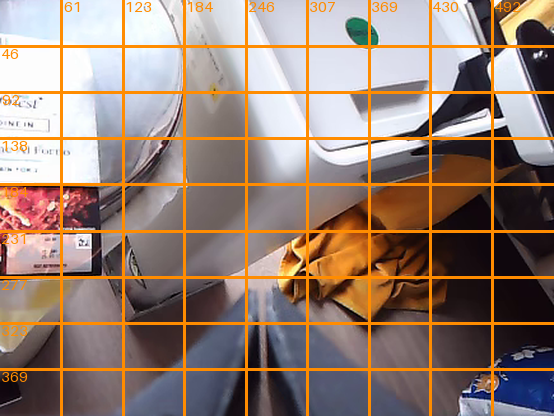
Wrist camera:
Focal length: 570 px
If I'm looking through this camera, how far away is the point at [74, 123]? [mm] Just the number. 337
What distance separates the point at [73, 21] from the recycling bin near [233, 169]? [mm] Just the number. 191
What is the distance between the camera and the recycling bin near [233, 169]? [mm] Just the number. 528
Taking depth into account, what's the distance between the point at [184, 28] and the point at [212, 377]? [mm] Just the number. 515
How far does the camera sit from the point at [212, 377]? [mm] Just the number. 91
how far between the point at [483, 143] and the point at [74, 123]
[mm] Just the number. 298
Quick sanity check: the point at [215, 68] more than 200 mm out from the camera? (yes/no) yes
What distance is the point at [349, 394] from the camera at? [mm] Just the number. 86
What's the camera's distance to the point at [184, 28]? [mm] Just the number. 557
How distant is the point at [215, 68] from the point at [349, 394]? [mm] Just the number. 460
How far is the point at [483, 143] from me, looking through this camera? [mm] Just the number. 446
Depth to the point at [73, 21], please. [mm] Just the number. 402
